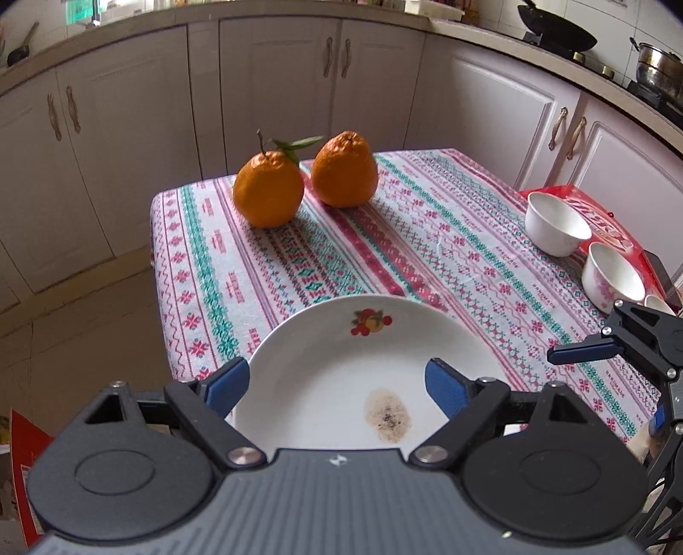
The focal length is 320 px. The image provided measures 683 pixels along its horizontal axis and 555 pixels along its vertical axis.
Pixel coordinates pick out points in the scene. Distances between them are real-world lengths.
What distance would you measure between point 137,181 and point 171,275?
0.73m

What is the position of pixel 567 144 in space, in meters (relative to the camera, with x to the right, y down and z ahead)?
(0.651, -0.406, 0.662)

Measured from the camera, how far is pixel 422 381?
223mm

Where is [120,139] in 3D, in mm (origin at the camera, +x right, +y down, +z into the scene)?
(-608, -411, 665)

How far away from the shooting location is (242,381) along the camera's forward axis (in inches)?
5.05

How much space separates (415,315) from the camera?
0.768ft

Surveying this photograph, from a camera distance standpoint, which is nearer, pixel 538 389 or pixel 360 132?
pixel 538 389

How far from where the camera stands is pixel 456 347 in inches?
8.79

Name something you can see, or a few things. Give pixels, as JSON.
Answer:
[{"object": "bowls", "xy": [555, 224]}]

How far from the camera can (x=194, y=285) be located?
0.920 feet

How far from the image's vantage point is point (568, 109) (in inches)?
23.78

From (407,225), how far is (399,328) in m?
0.18

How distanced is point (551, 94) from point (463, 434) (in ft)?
3.27

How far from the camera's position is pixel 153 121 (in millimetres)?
690

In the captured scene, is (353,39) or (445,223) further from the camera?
(353,39)

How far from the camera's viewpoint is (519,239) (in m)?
0.40

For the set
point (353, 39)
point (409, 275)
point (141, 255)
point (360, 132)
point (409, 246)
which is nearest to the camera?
point (409, 275)

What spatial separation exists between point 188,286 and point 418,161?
42.9 centimetres
